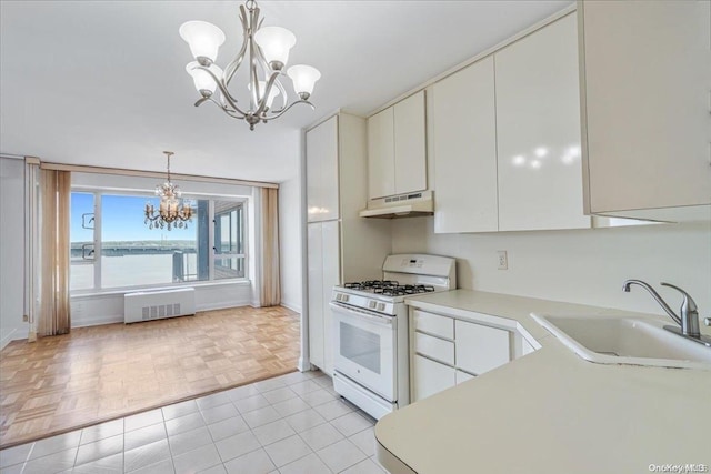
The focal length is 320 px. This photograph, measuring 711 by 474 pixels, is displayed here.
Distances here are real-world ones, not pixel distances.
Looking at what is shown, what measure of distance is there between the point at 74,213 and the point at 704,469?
6570mm

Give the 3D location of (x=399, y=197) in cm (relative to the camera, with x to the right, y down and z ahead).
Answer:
(35, -32, 254)

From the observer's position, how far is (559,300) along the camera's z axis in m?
1.88

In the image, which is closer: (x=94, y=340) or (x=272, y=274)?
(x=94, y=340)

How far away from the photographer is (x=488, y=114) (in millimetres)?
1919

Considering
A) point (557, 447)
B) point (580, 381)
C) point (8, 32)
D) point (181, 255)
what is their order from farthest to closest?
point (181, 255)
point (8, 32)
point (580, 381)
point (557, 447)

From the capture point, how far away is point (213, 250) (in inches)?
239

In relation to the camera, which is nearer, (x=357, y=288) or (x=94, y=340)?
(x=357, y=288)

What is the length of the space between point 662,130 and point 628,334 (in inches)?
39.5

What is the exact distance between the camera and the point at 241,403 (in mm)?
2482

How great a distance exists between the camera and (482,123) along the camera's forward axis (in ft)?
6.40

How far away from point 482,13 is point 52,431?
365cm

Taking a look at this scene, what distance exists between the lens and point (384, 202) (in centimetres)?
268

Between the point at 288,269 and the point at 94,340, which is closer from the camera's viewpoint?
the point at 94,340

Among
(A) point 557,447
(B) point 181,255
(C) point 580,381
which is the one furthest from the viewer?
(B) point 181,255

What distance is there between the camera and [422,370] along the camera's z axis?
200 centimetres

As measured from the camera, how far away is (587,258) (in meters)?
1.78

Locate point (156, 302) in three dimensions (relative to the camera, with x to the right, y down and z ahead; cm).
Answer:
(-320, 105, 509)

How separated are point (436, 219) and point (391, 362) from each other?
103cm

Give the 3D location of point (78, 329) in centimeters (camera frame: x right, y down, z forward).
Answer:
(-406, 135, 465)

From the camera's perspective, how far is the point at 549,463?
503 mm

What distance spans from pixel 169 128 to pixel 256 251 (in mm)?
3257

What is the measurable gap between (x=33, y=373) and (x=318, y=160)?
3434 millimetres
